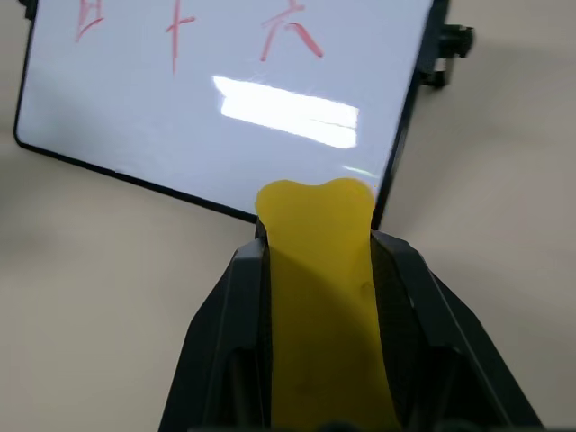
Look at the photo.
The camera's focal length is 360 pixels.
> Am I right that the surface at (x=247, y=44) is closer to the camera than the eraser located at (x=321, y=262), or not? Return a boolean.
False
> Am I right that the surface at (x=332, y=243) is closer to the camera than the surface at (x=193, y=23), or not? Return a boolean.
True
> Am I right that the surface at (x=416, y=266) is closer to the camera than the surface at (x=385, y=148), or not? Return a boolean.
True
